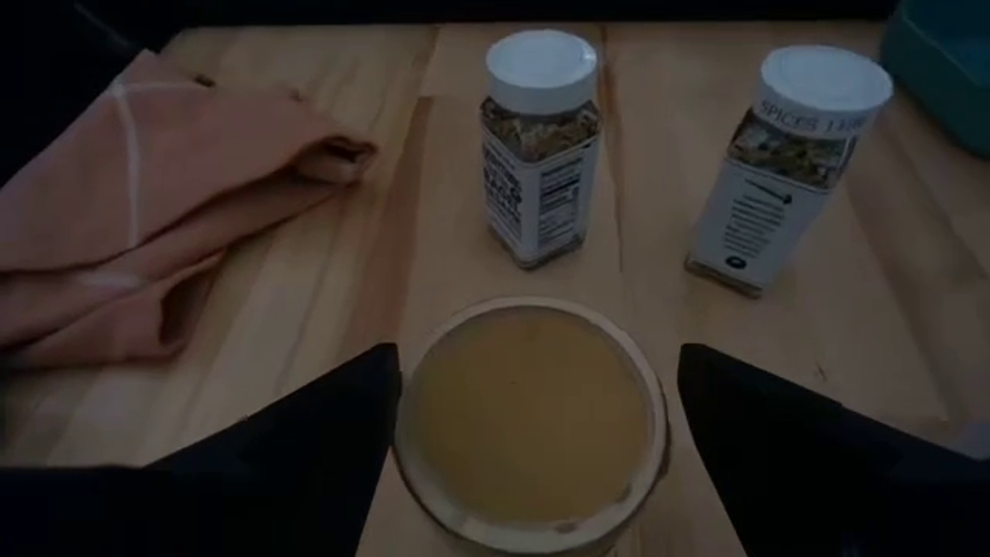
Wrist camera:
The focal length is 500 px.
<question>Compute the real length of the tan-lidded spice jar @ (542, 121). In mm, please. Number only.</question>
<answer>109</answer>
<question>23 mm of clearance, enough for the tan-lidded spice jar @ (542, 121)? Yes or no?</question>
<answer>no</answer>
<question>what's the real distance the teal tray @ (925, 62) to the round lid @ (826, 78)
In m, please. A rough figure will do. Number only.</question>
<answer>0.22</answer>
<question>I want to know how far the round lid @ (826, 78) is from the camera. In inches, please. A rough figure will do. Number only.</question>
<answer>7</answer>
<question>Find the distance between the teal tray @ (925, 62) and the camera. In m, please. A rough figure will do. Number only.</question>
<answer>0.32</answer>
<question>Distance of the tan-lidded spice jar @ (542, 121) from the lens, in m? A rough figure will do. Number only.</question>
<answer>0.20</answer>
